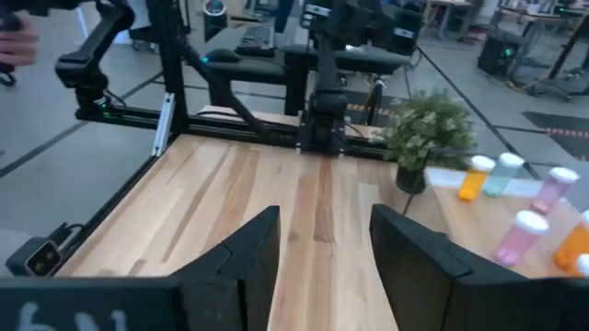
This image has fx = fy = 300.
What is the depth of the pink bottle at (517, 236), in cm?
30.0
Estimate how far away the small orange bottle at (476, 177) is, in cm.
41.5
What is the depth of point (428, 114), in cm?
52.4
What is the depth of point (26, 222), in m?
1.503
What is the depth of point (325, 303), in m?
0.423
